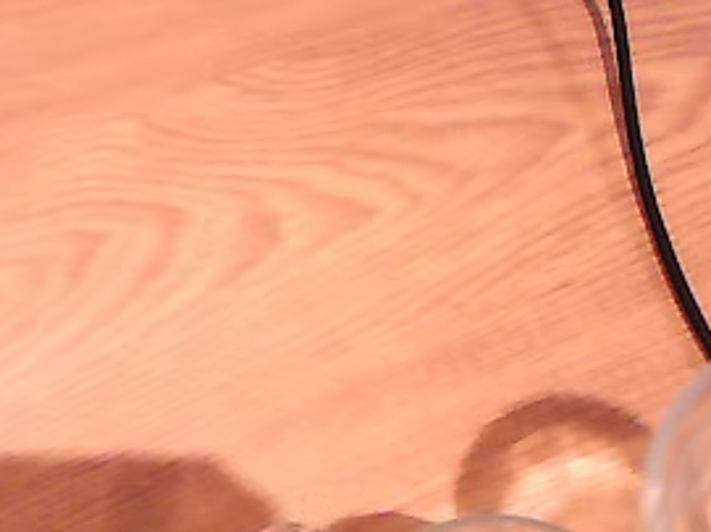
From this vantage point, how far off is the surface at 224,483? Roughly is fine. Around 33 cm.
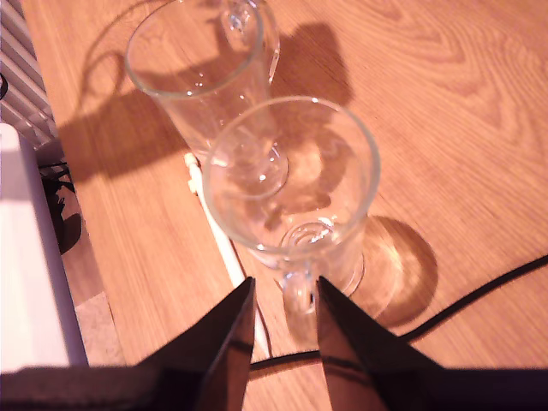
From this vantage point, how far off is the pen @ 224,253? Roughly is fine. Around 24 cm.
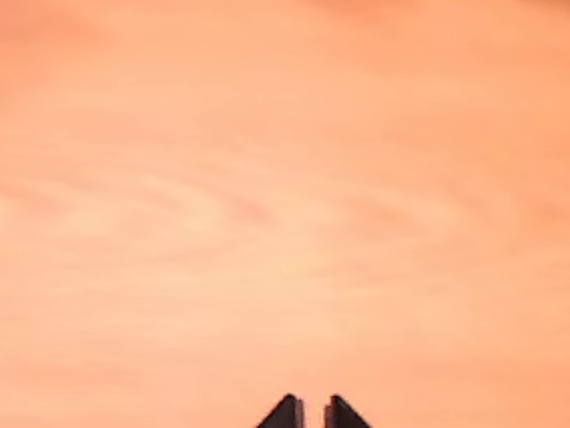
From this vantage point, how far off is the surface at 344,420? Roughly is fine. Around 12 cm.
